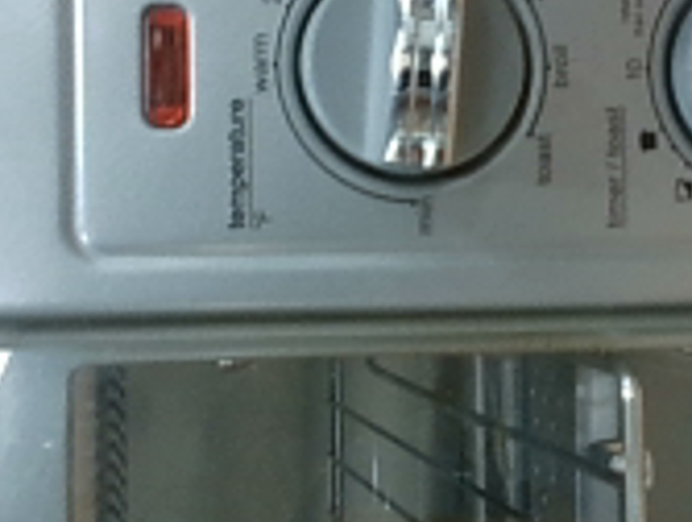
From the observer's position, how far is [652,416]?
8.88 inches

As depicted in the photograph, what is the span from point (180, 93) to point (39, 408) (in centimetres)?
5.5

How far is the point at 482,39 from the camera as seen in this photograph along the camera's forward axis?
0.19m

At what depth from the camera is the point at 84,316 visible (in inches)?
8.01

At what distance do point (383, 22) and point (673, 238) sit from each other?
0.202ft

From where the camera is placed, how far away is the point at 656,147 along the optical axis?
20.5 cm

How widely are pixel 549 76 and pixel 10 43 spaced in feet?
0.28

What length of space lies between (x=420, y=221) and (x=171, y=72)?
4.5cm

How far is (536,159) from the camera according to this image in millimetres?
203

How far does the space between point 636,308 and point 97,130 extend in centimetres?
9.2

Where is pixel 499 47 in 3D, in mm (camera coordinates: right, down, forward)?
(24, -33, 195)

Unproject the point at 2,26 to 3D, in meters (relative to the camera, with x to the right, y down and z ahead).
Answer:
(-0.053, -0.036, 0.201)

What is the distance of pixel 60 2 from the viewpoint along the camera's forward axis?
20.0 centimetres

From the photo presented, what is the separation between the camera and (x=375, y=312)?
0.20 meters

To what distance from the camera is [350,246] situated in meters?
0.20

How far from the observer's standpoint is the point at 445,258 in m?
0.20

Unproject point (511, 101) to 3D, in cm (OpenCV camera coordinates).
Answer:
(2.6, -2.5, 19.8)

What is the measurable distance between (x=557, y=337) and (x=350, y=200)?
0.04 m
